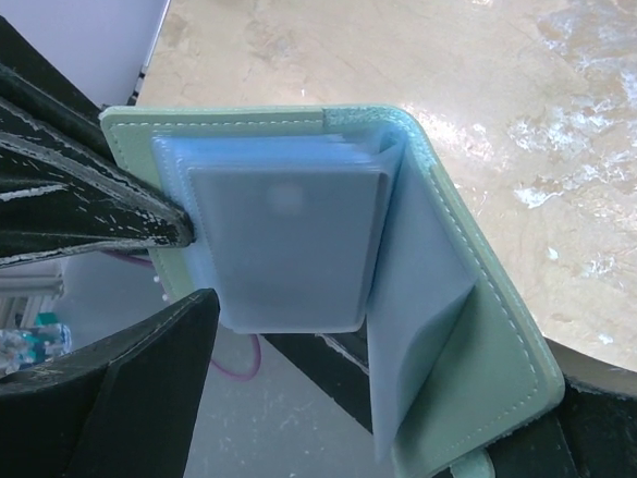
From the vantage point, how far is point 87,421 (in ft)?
0.226

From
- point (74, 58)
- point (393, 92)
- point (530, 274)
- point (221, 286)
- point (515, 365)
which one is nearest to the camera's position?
point (515, 365)

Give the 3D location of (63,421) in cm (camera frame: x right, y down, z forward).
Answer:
(-3.8, 2.7, 6.3)

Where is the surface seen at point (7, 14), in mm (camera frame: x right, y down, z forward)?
(-371, -267, 518)

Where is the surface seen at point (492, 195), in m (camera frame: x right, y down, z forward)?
(0.144, -0.036, 0.350)

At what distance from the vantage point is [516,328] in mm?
78

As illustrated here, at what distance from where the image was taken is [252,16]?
0.510 meters

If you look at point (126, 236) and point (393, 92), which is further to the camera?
point (393, 92)

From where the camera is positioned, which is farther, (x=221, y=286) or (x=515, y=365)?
(x=221, y=286)

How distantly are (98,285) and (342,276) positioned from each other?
62.0 centimetres

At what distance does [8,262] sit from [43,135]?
0.046 metres

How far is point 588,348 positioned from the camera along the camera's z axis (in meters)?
0.307

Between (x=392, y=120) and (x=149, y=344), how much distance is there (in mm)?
77

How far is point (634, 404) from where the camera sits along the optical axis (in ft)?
0.165

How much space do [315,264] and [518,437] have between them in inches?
2.89

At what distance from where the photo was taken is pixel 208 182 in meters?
0.117

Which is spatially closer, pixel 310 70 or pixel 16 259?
pixel 16 259

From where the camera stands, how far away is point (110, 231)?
0.128 metres

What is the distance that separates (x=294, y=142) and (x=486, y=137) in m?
0.289

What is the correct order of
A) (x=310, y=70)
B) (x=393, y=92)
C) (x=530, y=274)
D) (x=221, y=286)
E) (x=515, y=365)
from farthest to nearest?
(x=310, y=70) > (x=393, y=92) > (x=530, y=274) > (x=221, y=286) > (x=515, y=365)

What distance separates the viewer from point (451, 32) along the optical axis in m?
0.376

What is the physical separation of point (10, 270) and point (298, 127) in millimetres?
732

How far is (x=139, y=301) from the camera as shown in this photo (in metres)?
0.594
